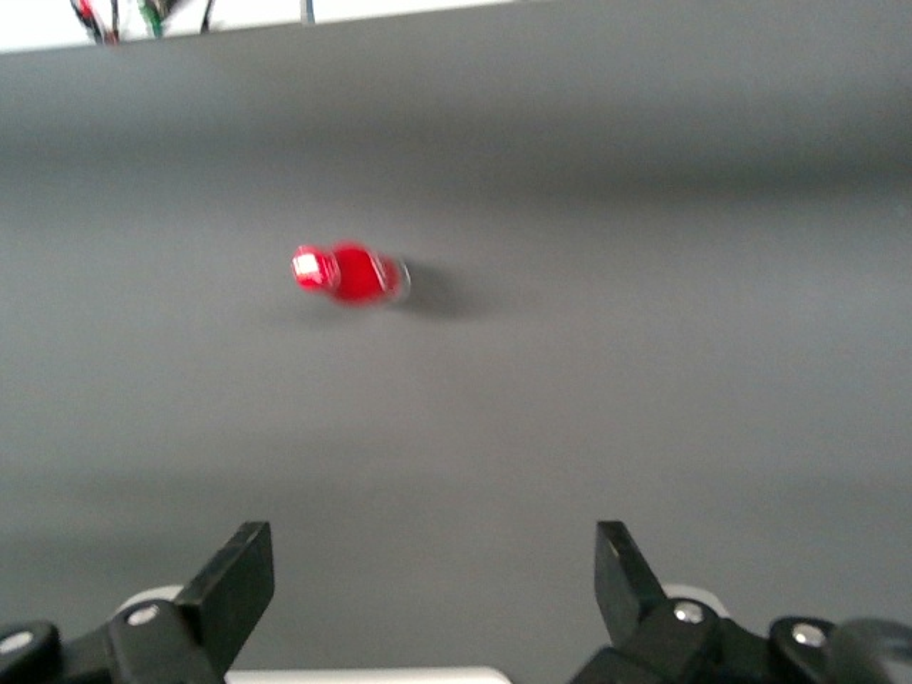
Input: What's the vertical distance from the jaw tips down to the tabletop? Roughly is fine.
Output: approx. 16 inches
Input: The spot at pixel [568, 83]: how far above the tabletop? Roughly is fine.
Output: approx. 0 inches
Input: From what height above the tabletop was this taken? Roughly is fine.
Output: approx. 22 inches
